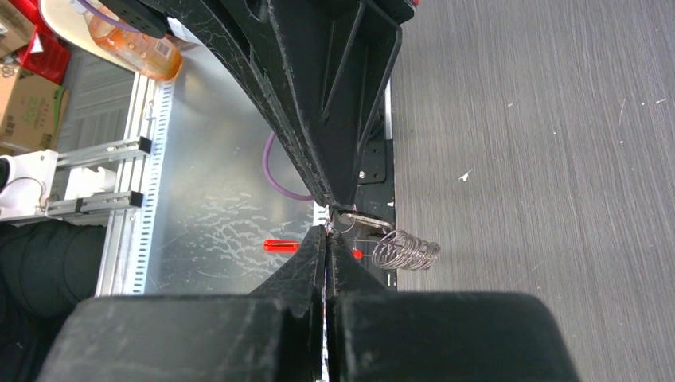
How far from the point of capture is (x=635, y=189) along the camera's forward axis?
409 mm

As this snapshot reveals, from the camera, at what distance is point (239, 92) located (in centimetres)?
66.7

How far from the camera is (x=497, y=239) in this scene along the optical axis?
0.449 m

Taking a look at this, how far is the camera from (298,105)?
12.3 centimetres

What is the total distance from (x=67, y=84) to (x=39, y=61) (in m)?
0.183

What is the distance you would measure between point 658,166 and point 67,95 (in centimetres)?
293.4

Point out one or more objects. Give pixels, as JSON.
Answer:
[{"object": "grey coiled-wire keyring", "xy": [406, 250]}]

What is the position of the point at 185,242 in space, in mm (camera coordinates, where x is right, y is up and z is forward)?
(-269, -85, 622)

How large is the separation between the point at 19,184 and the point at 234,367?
3.236 feet

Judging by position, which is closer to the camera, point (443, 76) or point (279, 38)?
point (279, 38)

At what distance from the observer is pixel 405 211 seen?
500mm

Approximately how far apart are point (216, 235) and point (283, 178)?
0.519 ft

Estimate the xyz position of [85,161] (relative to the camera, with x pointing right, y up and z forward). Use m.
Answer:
(-0.548, 0.075, 0.753)

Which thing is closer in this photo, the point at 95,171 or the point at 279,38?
the point at 279,38

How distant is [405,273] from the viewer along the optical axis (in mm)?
479

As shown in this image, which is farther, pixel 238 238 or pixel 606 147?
pixel 238 238

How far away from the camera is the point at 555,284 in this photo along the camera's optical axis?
414 mm

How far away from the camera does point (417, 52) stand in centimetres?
55.4
